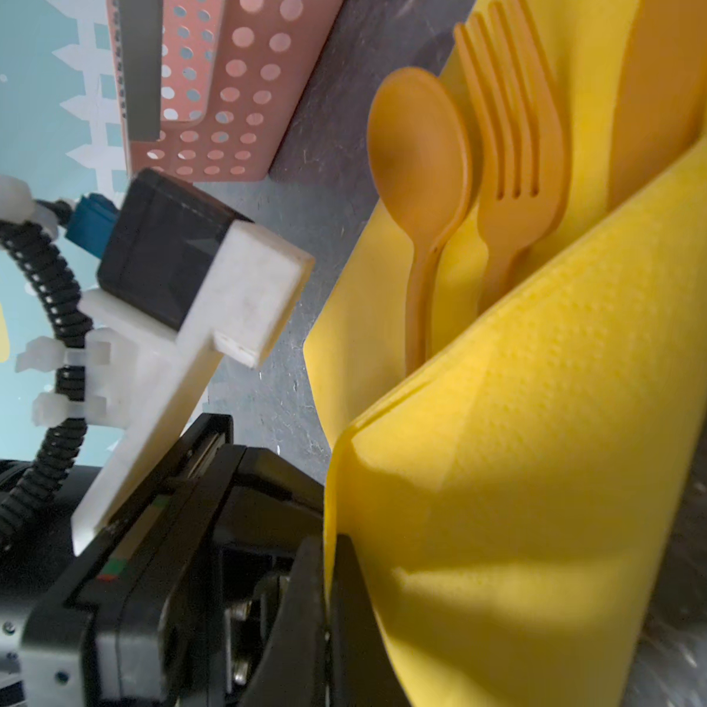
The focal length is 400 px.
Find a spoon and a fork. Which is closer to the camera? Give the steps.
Spoon: pixel (419, 151), depth ≈ 11.1 cm
Fork: pixel (525, 178), depth ≈ 9.0 cm
Depths: 9.0 < 11.1
Closer: fork
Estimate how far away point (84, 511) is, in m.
0.099
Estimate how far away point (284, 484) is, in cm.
12.9
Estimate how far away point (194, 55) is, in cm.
15.4
